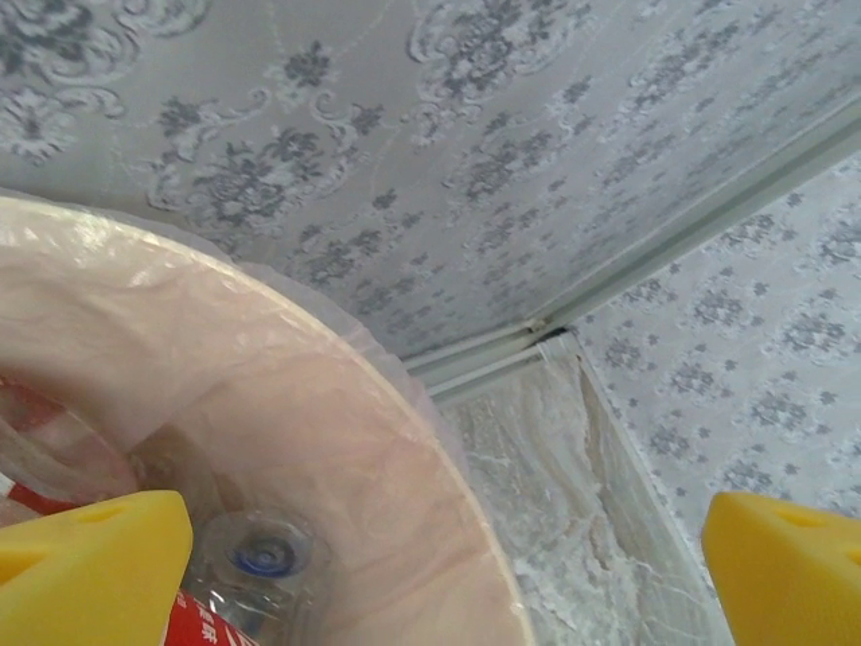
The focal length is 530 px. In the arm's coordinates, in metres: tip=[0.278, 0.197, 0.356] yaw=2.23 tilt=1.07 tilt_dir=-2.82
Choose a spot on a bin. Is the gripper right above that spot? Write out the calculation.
Bin: at (141, 330)
Where the gripper would land: (243, 580)
Offset right in the image ≈ -0.058 m
Offset up in the image ≈ 0.061 m
Image right, in the arm's axes = (cos(yaw), sin(yaw)) = (cos(2.23), sin(2.23)) = (-0.612, 0.790)
Image up, in the arm's axes = (-sin(yaw), cos(yaw)) = (-0.790, -0.612)
Move = offset right · image right + offset up · image up = -0.058 · (-0.612, 0.790) + 0.061 · (-0.790, -0.612) = (-0.013, -0.083) m
New position = tip + move = (0.278, 0.197) + (-0.013, -0.083) = (0.265, 0.114) m
Distance to move = √((-0.013)² + (-0.083)²) = 0.084 m
Lined up (within 0.02 m)? 0.084 ≥ 0.02, so no
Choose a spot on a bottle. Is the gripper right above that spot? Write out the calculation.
Bottle: at (258, 565)
Where the gripper would land: (243, 580)
Offset right in the image ≈ 0.005 m
Offset up in the image ≈ 0.005 m
Image right, in the arm's axes = (cos(yaw), sin(yaw)) = (cos(2.23), sin(2.23)) = (-0.612, 0.790)
Image up, in the arm's axes = (-sin(yaw), cos(yaw)) = (-0.790, -0.612)
Move = offset right · image right + offset up · image up = 0.005 · (-0.612, 0.790) + 0.005 · (-0.790, -0.612) = (-0.007, 0.001) m
New position = tip + move = (0.278, 0.197) + (-0.007, 0.001) = (0.271, 0.198) m
Distance to move = √((-0.007)² + 0.001²) = 0.007 m
Lined up (within 0.02 m)? 0.007 < 0.02, so yes
